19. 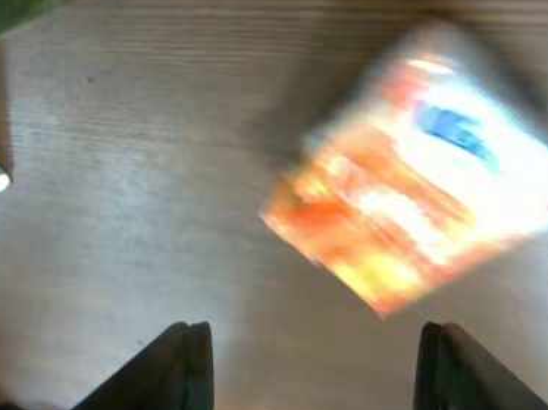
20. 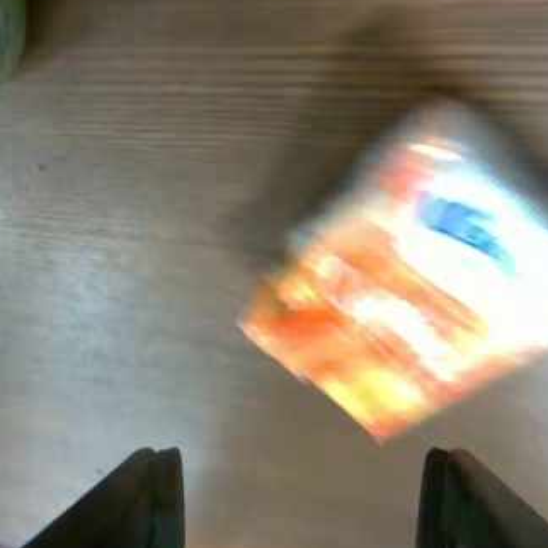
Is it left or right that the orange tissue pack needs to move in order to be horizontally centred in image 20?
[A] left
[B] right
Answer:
A
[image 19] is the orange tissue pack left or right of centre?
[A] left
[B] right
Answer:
B
